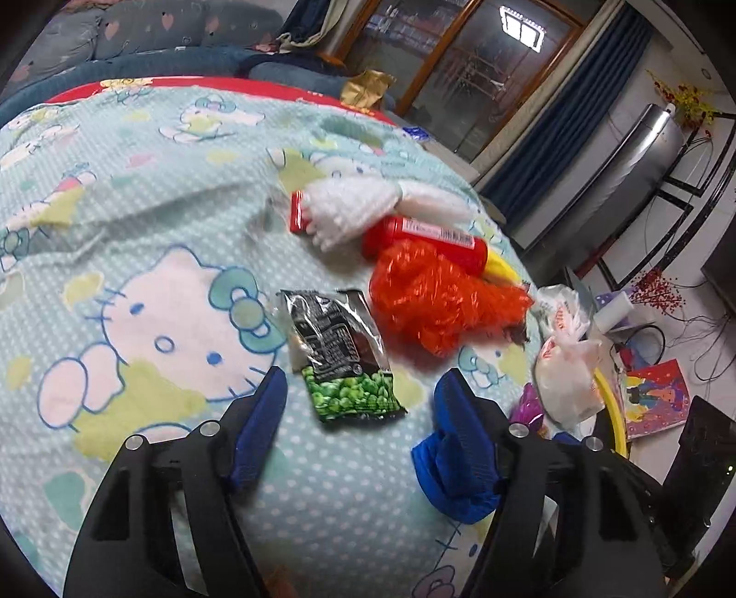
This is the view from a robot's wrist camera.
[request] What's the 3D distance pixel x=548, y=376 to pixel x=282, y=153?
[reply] about 26.8cm
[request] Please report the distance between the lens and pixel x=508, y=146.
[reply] about 160.9cm
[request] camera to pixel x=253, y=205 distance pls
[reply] about 14.9cm
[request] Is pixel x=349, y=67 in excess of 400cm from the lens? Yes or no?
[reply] no
